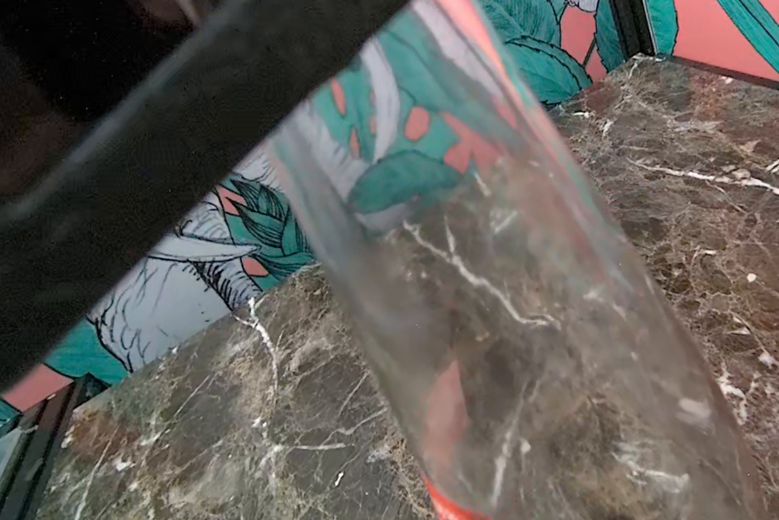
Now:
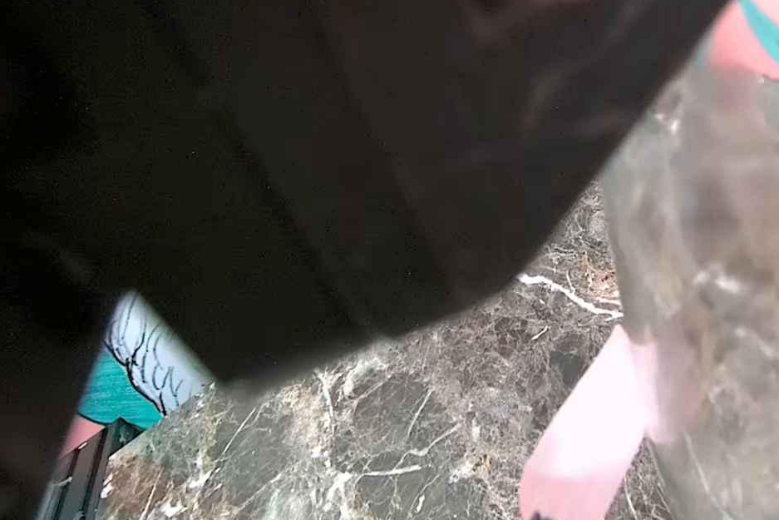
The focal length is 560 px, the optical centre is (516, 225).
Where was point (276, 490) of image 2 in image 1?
[216, 454]
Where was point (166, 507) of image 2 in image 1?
[117, 462]
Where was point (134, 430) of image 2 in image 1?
[100, 386]
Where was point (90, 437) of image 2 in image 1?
[58, 389]
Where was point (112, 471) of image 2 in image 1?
[74, 423]
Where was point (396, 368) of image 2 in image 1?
[340, 350]
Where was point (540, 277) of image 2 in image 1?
[481, 274]
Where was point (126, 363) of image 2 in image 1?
[95, 321]
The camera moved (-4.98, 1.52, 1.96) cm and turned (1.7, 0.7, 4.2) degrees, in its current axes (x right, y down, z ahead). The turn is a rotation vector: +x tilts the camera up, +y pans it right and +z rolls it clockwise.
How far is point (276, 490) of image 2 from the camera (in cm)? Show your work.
Match in image 1: (216, 454)
Lens distortion: small, but non-square pixels can throw off triangulation
Depth by eye ≈ 39.1 cm
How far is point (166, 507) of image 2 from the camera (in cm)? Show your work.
Match in image 1: (117, 462)
Lens distortion: small, but non-square pixels can throw off triangulation
Depth by eye ≈ 42.7 cm
